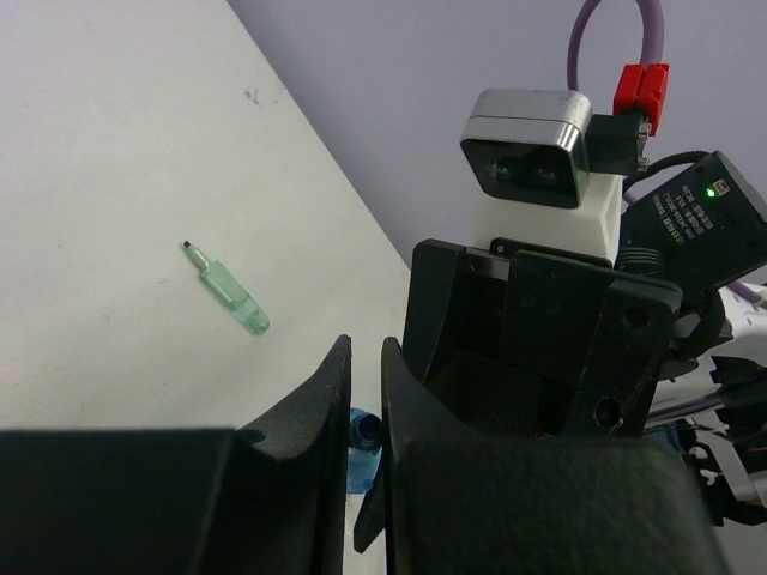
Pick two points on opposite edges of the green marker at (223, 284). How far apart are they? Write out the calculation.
Actual size ≈ 11.3 cm
Edge pixels: (186, 242), (264, 331)
Size in pixels = √((264 − 186)² + (331 − 242)²) = 118 px
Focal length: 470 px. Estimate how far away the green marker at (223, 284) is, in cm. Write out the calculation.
Depth = focal length × actual size ÷ size in pixels = 470 × 11.3 ÷ 118 = 45.0 cm
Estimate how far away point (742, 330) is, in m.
0.327
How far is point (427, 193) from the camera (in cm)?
75.8
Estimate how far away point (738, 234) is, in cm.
20.1
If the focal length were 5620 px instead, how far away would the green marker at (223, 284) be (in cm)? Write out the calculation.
Depth = focal length × actual size ÷ size in pixels = 5620 × 11.3 ÷ 118 = 538.2 cm
